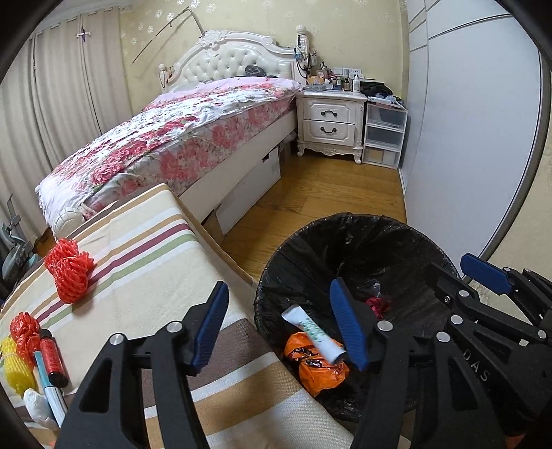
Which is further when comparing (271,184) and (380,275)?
(271,184)

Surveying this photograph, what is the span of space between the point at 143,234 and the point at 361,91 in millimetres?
1745

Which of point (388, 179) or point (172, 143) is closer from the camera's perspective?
point (172, 143)

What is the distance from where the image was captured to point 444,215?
55.9 centimetres

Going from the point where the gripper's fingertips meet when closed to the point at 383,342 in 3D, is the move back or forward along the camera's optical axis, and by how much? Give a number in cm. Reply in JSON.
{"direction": "back", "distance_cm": 6.5}

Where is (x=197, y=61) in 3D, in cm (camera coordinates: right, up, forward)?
(-90.4, 188.0, 164.0)

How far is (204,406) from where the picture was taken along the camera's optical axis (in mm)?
90

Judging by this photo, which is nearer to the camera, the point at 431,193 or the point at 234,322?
the point at 234,322

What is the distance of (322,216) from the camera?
46.03 inches

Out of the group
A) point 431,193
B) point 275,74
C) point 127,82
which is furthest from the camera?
point 127,82

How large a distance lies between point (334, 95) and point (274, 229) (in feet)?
3.537

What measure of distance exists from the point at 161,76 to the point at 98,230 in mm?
2906

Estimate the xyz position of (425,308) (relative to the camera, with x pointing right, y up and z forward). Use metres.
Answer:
(0.205, -0.107, 0.230)

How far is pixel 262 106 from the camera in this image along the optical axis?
1.018 meters

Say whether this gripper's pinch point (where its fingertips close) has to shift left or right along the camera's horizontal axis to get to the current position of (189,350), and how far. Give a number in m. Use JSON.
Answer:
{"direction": "left", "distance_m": 0.033}

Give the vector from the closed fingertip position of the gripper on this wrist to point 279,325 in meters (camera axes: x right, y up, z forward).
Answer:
(0.000, -0.068, 0.088)

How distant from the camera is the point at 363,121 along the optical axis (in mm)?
1374

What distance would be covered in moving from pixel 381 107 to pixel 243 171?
3.724ft

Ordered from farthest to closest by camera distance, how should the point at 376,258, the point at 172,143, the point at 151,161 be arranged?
the point at 172,143, the point at 151,161, the point at 376,258

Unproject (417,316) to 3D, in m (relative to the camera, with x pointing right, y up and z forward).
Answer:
(0.194, -0.119, 0.235)

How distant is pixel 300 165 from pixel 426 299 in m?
1.506

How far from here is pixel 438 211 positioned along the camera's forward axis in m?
0.621

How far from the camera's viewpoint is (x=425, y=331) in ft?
0.681

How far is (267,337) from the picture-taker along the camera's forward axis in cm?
19.4

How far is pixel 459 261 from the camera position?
1.331 ft

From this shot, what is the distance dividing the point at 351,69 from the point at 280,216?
148.9cm

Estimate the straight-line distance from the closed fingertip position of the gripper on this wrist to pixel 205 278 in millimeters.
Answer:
65
